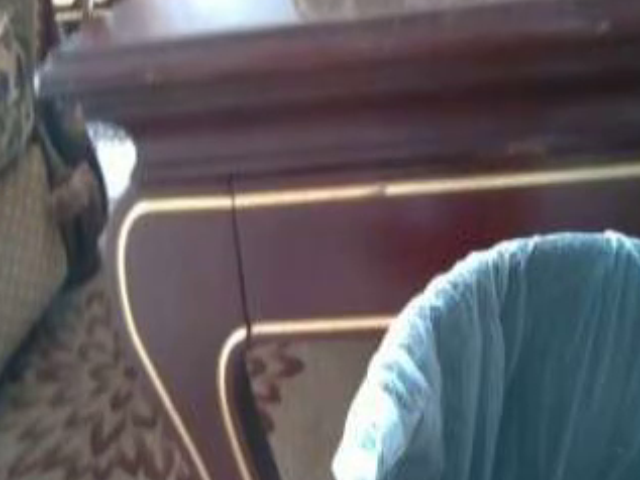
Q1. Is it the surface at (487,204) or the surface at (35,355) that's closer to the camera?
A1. the surface at (487,204)

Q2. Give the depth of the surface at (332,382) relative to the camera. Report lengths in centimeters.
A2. 105.9 cm

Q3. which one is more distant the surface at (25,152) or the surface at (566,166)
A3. the surface at (25,152)

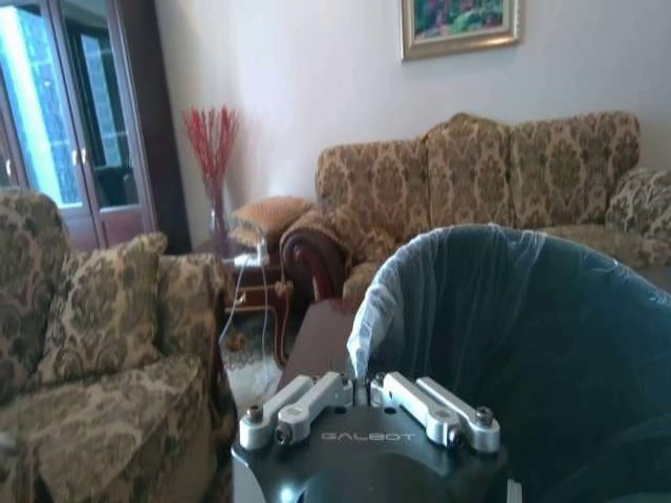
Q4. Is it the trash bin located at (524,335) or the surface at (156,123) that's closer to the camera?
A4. the trash bin located at (524,335)

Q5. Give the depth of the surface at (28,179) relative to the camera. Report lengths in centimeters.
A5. 249.8 cm

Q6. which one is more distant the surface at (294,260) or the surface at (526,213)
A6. the surface at (526,213)

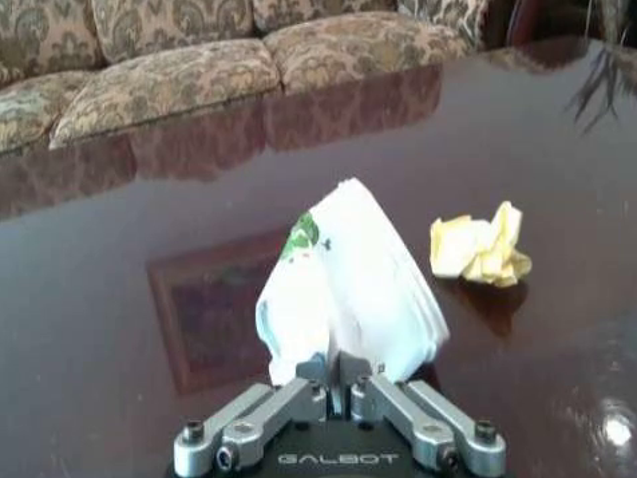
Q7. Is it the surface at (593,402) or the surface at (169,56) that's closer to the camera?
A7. the surface at (593,402)

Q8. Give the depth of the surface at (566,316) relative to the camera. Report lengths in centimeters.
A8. 30.5 cm

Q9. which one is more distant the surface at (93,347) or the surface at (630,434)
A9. the surface at (93,347)

